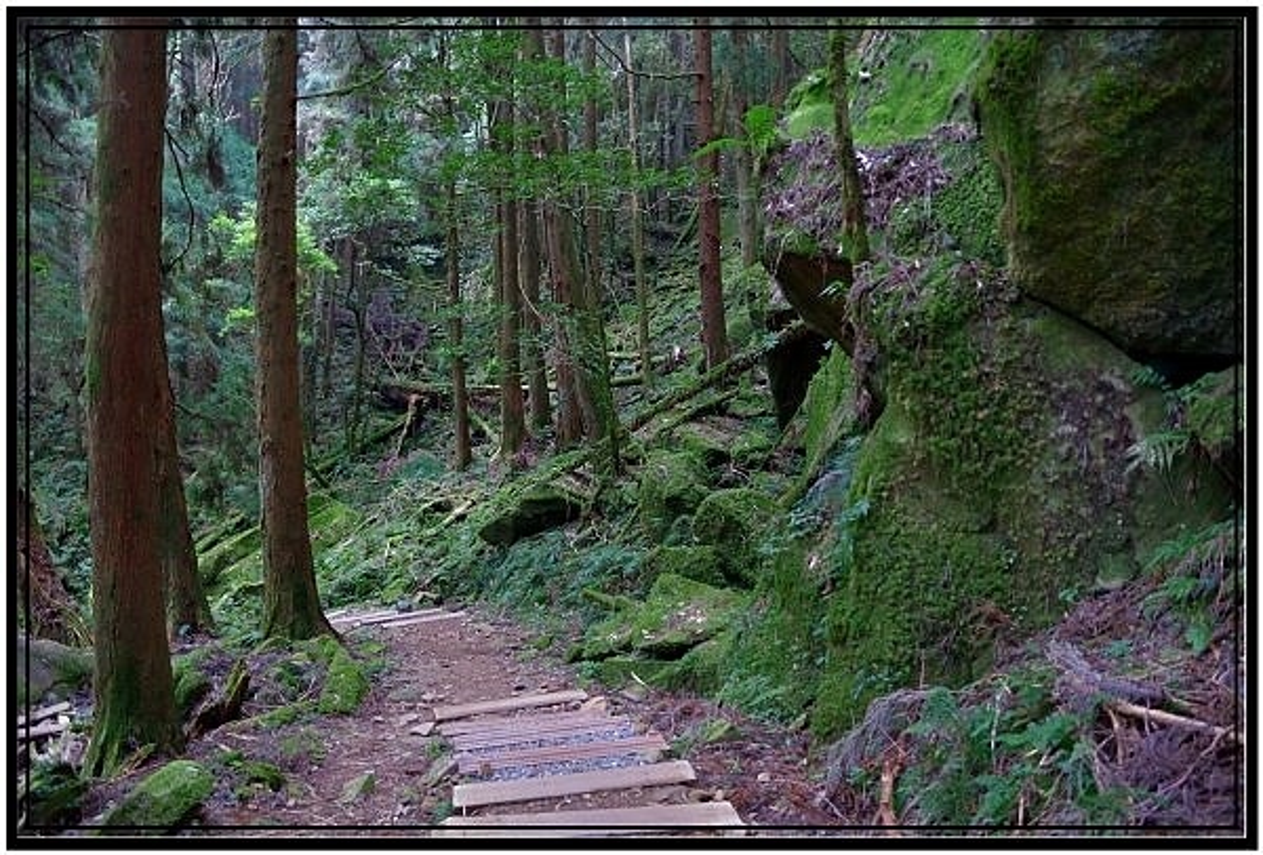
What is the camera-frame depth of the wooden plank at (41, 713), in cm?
678.9
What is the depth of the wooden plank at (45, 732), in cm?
607.8
